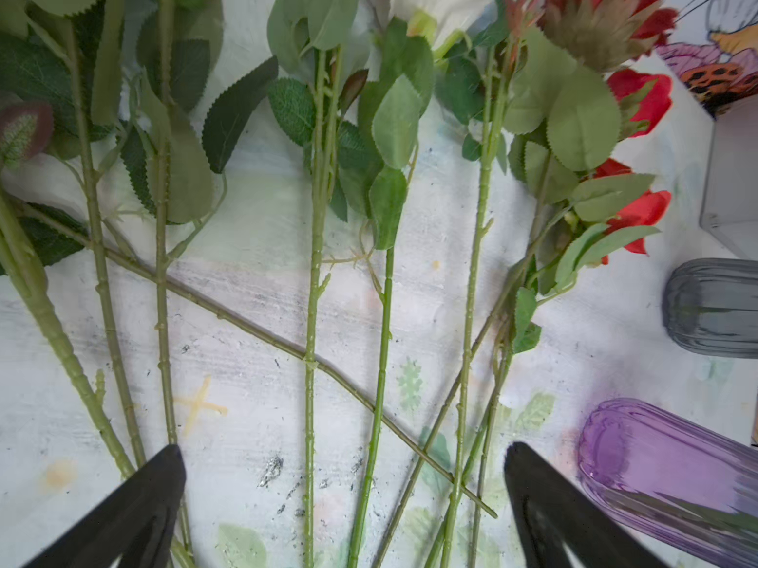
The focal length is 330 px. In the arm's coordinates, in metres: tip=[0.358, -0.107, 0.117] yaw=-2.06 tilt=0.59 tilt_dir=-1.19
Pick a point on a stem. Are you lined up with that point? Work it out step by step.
Stem: at (68, 26)
Going straight down, the gripper lands at: (274, 363)
Offset right in the image ≈ -0.091 m
Offset up in the image ≈ 0.153 m
Image right, in the arm's axes = (cos(yaw), sin(yaw)) = (cos(-2.06), sin(-2.06)) = (-0.470, -0.883)
Image up, in the arm's axes = (-sin(yaw), cos(yaw)) = (0.883, -0.470)
Move = offset right * image right + offset up * image up = -0.091 * (-0.470, -0.883) + 0.153 * (0.883, -0.470) = (0.178, 0.008) m
Target = tip + move = (0.358, -0.107) + (0.178, 0.008) = (0.536, -0.099) m
Length of the move = sqrt(0.178^2 + 0.008^2) = 0.178 m
Lined up (within 0.02 m)? 0.178 >= 0.02, so no
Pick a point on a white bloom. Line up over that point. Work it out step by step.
White bloom: at (438, 17)
Going straight down, the gripper lands at: (274, 363)
Offset right in the image ≈ 0.087 m
Offset up in the image ≈ 0.189 m
Image right, in the arm's axes = (cos(yaw), sin(yaw)) = (cos(-2.06), sin(-2.06)) = (-0.470, -0.883)
Image up, in the arm's axes = (-sin(yaw), cos(yaw)) = (0.883, -0.470)
Move = offset right * image right + offset up * image up = 0.087 * (-0.470, -0.883) + 0.189 * (0.883, -0.470) = (0.126, -0.166) m
Target = tip + move = (0.358, -0.107) + (0.126, -0.166) = (0.484, -0.273) m
Length of the move = sqrt(0.126^2 + (-0.166)^2) = 0.208 m
Lined up before moving (within 0.02 m)? 0.208 >= 0.02, so no
